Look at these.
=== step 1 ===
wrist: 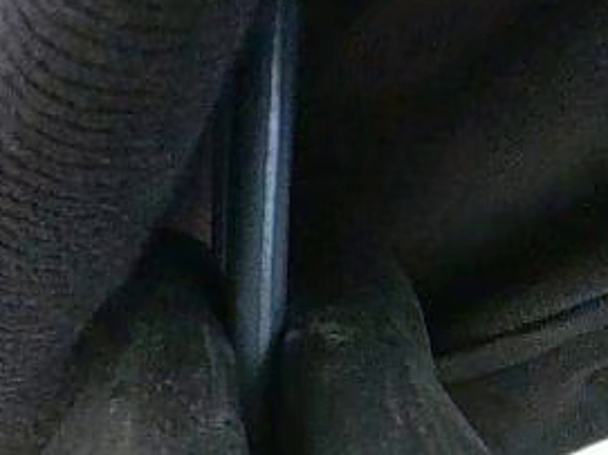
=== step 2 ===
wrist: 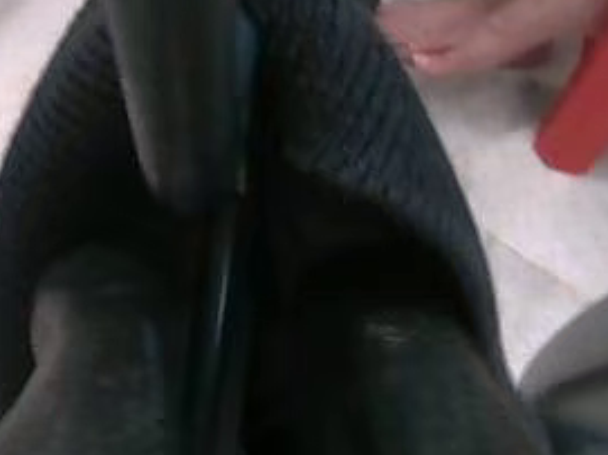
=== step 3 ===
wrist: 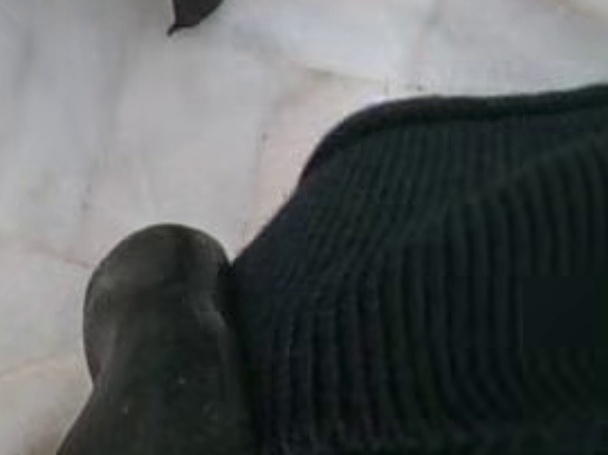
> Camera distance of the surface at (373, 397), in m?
0.063
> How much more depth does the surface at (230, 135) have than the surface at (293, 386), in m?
0.762
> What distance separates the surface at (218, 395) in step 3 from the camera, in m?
0.061
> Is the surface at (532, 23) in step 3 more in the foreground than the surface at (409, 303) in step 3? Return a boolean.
false
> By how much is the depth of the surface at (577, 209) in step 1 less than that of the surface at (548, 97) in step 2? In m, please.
0.973
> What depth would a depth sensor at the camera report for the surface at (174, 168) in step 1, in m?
0.069
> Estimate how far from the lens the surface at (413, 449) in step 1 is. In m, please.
0.061
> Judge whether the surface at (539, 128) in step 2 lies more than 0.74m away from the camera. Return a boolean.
true
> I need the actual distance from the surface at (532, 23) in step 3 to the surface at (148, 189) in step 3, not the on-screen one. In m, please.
0.393
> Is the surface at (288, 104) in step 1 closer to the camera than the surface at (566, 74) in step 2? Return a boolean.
true
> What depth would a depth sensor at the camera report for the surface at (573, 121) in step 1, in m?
0.094
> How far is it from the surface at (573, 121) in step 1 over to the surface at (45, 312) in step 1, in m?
0.055
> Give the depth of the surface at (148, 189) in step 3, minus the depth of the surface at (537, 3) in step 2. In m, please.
-0.140
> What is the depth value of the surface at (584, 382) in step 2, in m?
0.441
